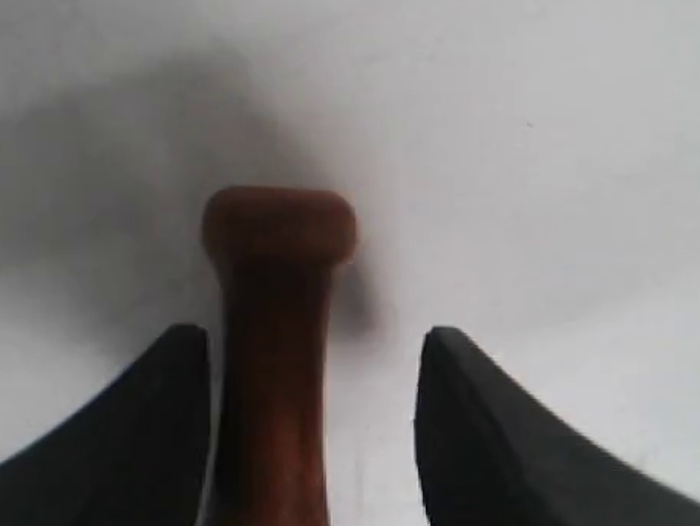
pestle in view: yes
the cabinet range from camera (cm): cabinet not visible
